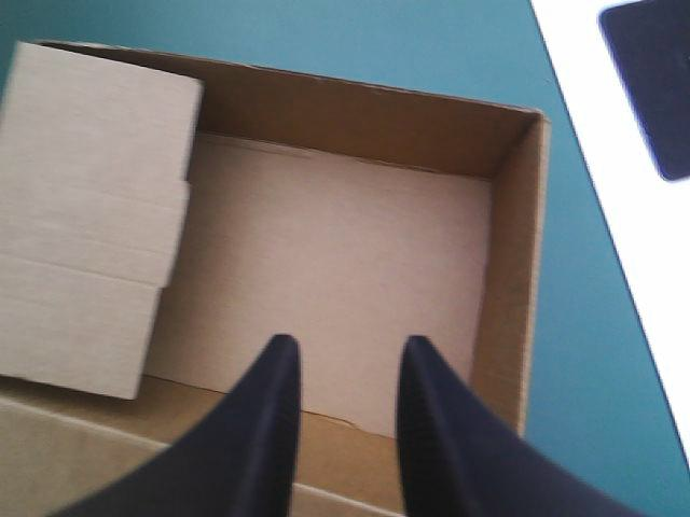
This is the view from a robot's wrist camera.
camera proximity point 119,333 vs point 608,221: point 119,333
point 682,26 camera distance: 0.392 metres
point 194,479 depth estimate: 0.066 metres
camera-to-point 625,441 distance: 0.334 metres
